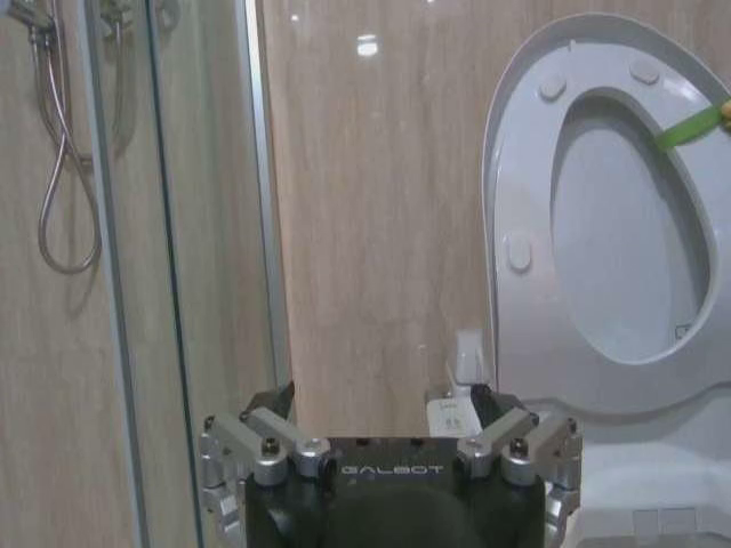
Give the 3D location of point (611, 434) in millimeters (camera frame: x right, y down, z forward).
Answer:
(313, 151, 465)

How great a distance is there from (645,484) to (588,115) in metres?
0.397

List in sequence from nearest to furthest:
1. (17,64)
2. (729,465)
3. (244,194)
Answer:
(729,465), (244,194), (17,64)

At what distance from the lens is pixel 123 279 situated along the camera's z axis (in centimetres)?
38.9

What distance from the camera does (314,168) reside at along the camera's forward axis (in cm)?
85.5

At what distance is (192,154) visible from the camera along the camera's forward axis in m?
0.554

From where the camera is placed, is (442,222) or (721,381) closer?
(721,381)

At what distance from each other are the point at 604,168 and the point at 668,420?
284 mm

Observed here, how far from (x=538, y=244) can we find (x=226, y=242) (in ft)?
1.755

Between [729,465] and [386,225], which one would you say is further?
[386,225]

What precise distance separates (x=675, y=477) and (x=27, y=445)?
131.1 cm

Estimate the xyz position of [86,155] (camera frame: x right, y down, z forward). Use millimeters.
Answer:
(-677, -219, 888)

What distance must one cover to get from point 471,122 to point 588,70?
0.290 meters

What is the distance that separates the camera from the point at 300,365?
0.847 meters

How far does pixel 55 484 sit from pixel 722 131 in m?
1.440

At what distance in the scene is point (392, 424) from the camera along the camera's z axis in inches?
32.77

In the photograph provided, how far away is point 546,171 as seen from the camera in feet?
1.744

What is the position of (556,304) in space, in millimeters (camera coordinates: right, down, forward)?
(249, 27, 481)

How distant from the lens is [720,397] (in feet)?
1.473

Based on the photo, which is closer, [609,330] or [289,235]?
[609,330]

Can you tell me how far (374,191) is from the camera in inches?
33.26

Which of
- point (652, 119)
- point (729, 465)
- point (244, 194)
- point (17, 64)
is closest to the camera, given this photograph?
point (729, 465)

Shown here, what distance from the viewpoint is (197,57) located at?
605mm
